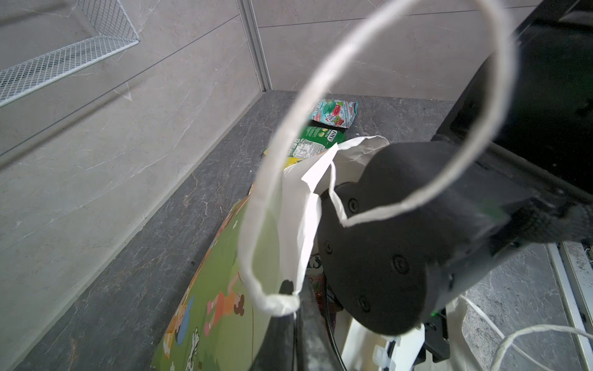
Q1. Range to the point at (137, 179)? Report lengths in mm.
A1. around 466mm

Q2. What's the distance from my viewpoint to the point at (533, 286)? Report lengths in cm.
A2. around 28.0cm

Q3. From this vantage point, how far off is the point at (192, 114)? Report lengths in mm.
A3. around 567mm

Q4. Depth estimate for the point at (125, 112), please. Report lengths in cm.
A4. around 42.7cm

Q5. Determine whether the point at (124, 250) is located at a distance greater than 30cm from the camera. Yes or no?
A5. yes

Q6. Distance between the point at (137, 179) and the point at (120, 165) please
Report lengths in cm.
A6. around 4.4cm

